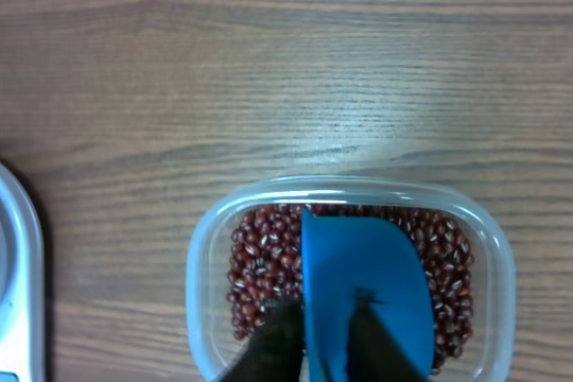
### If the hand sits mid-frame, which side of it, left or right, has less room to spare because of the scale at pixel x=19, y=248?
Left.

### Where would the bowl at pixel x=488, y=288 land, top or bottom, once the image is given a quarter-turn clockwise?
Bottom.

